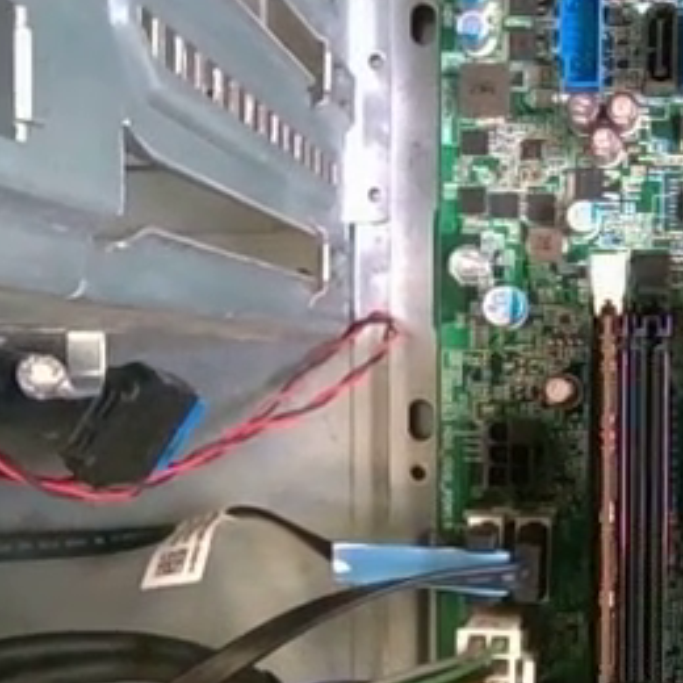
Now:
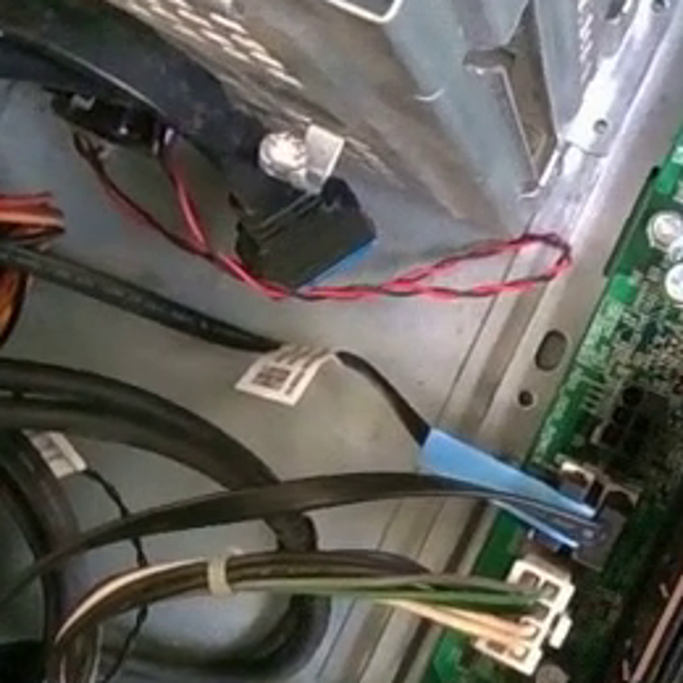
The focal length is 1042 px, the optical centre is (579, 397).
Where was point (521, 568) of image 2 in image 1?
[465, 636]
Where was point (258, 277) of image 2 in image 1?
[98, 486]
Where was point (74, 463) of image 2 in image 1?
out of view
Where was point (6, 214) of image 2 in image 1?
out of view
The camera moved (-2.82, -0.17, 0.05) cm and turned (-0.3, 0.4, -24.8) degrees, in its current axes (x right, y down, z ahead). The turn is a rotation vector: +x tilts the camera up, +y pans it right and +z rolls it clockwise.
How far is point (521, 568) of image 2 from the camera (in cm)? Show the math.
Same point in image 1: (465, 636)
Lens distortion: small
Corrected for the turn = (465, 636) rotated by (0.3, -0.4, 24.8) degrees = (369, 559)
Parallax in x = 369 - 521 = -152 px
Pixels from centre = 369 - 579 = -210 px
Depth = (focal length * move right - pixels from centre * move ahead) / parallax = (1042 * (-2.82) - (-210) * 0.05) / (-152) = (-2938.44 - (-10.5)) / (-152) = -2927.94 / (-152) = 19.3 cm
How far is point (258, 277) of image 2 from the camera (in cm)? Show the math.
Same point in image 1: (98, 486)
Lens distortion: small
Corrected for the turn = (98, 486) rotated by (0.3, -0.4, 24.8) degrees = (98, 269)
Parallax in x = 98 - 258 = -160 px
Pixels from centre = 98 - 579 = -481 px
Depth = (focal length * move right - pixels from centre * move ahead) / parallax = (1042 * (-2.82) - (-481) * 0.05) / (-160) = (-2938.44 - (-24.05)) / (-160) = -2914.39 / (-160) = 18.2 cm
